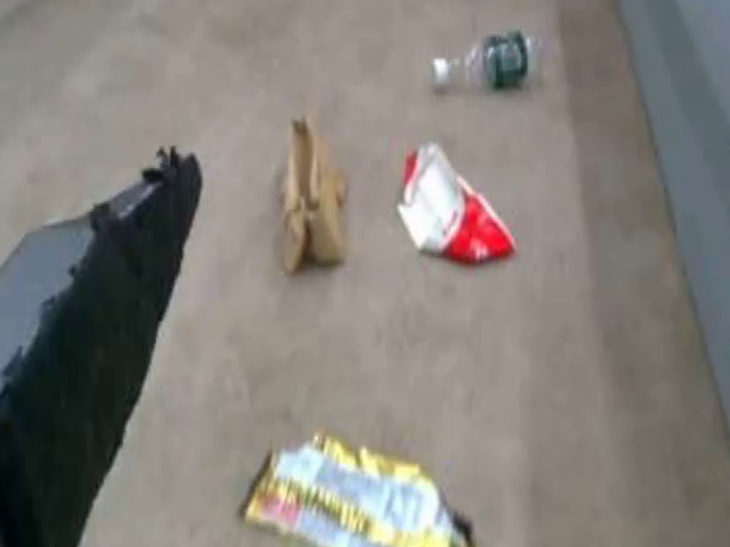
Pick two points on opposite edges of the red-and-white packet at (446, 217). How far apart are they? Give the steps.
True size: about 14.5 cm
Edge pixels: (405, 170), (485, 261)
Apparent size = sqrt((485 - 405)^2 + (261 - 170)^2) = 121 px
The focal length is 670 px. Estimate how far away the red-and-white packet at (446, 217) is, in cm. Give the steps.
Distance from the camera = focal length * true size / apparent size = 670 * 14.5 / 121 = 80.3 cm
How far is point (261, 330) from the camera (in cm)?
69.7
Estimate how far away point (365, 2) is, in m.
1.279
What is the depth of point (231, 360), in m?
0.666
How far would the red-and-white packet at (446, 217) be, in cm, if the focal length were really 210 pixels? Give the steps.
Distance from the camera = focal length * true size / apparent size = 210 * 14.5 / 121 = 25.2 cm
